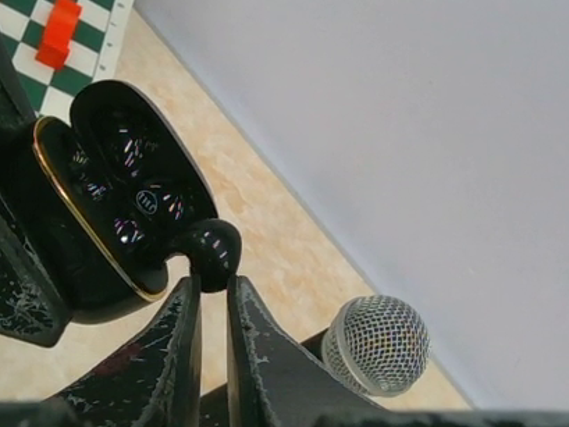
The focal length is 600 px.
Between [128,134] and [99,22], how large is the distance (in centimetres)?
52.8

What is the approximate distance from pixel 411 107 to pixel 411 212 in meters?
0.115

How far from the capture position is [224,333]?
20.52 inches

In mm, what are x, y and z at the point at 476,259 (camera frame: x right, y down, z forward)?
(199, 48, 650)

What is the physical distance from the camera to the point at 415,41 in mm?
586

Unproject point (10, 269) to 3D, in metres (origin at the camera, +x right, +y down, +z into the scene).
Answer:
(-0.063, 0.013, 0.132)

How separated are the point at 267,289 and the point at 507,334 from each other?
275mm

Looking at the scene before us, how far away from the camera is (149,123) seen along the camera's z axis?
0.156 m

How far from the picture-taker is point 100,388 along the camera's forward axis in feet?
0.257

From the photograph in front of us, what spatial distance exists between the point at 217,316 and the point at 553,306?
0.347 meters

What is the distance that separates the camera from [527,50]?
54.7 centimetres

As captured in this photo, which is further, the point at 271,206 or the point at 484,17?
the point at 271,206

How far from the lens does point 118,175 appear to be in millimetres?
155

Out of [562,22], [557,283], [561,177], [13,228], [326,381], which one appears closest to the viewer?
[326,381]

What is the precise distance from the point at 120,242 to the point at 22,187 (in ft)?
0.086

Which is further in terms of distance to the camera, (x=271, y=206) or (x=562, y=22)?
(x=271, y=206)

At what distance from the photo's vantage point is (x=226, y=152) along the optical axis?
651 mm

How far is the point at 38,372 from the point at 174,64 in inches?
15.30

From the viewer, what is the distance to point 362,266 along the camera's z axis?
2.327 feet

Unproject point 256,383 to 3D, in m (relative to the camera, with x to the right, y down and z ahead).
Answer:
(-0.004, 0.023, 0.084)

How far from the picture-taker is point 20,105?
150 millimetres

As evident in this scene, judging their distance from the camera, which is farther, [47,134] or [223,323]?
[223,323]

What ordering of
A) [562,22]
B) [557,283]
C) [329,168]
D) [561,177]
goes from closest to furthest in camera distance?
[562,22]
[561,177]
[557,283]
[329,168]
